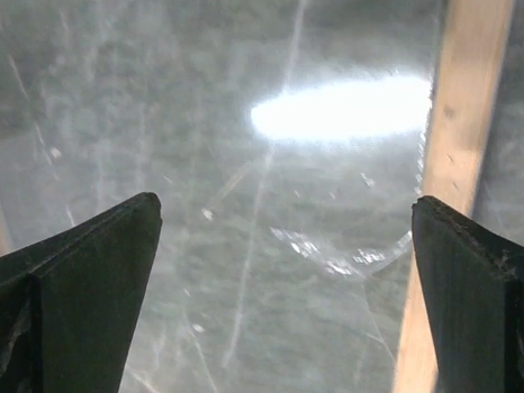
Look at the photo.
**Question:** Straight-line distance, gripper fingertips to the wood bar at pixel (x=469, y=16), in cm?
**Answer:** I estimate 8.9 centimeters.

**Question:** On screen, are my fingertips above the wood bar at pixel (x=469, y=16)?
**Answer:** No.

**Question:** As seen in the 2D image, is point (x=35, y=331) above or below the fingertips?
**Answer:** In the 2D image, point (x=35, y=331) is below the fingertips.

